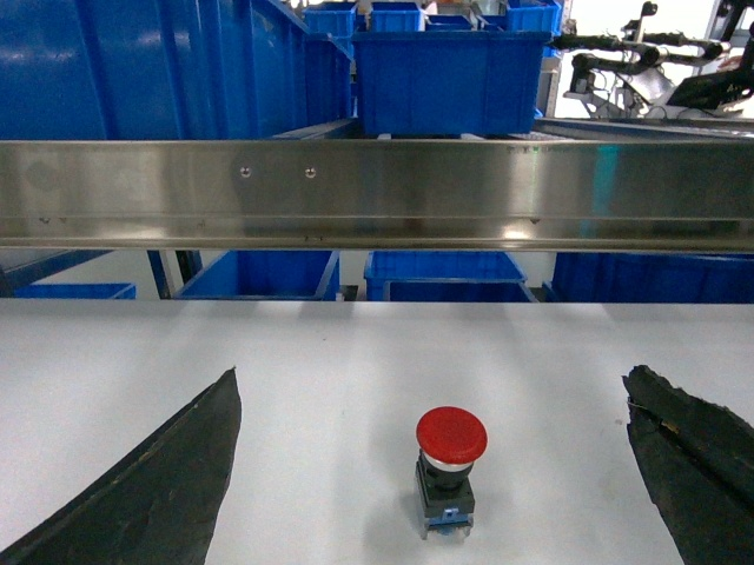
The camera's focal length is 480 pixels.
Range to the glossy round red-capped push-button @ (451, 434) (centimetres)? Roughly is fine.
It's roughly 25 centimetres from the lens.
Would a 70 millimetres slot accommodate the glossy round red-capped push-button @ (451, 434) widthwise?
Yep
